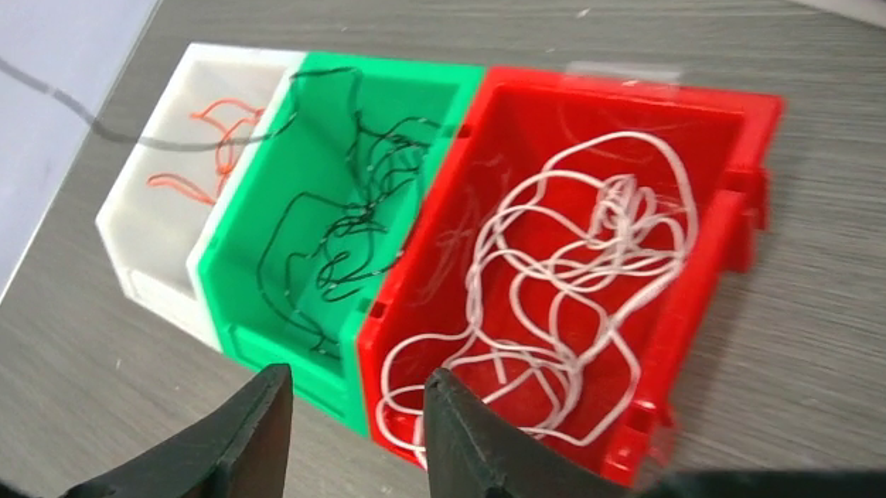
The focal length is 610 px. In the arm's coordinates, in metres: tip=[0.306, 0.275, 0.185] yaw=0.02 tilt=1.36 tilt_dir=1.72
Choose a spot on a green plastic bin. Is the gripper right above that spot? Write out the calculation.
Green plastic bin: at (317, 221)
Spot straight below the gripper: (549, 481)
Offset right in the image ~ -0.116 m
Offset up in the image ~ 0.166 m
Image right, in the arm's axes = (cos(yaw), sin(yaw)) = (cos(0.02), sin(0.02)) = (1.000, 0.020)
Image up, in the arm's axes = (-sin(yaw), cos(yaw)) = (-0.020, 1.000)
Move = offset right * image right + offset up * image up = -0.116 * (1.000, 0.020) + 0.166 * (-0.020, 1.000) = (-0.119, 0.164) m
Target = tip + move = (0.306, 0.275) + (-0.119, 0.164) = (0.187, 0.439) m
Length of the move = sqrt((-0.119)**2 + 0.164**2) = 0.203 m
Lined up (within 0.02 m)? 0.203 >= 0.02, so no
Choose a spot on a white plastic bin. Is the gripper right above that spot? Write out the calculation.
White plastic bin: at (154, 224)
Spot straight below the gripper: (549, 481)
Offset right in the image ~ -0.240 m
Offset up in the image ~ 0.193 m
Image right, in the arm's axes = (cos(yaw), sin(yaw)) = (cos(0.02), sin(0.02)) = (1.000, 0.020)
Image up, in the arm's axes = (-sin(yaw), cos(yaw)) = (-0.020, 1.000)
Move = offset right * image right + offset up * image up = -0.240 * (1.000, 0.020) + 0.193 * (-0.020, 1.000) = (-0.244, 0.188) m
Target = tip + move = (0.306, 0.275) + (-0.244, 0.188) = (0.062, 0.463) m
Length of the move = sqrt((-0.244)**2 + 0.188**2) = 0.308 m
Lined up (within 0.02 m)? 0.308 >= 0.02, so no
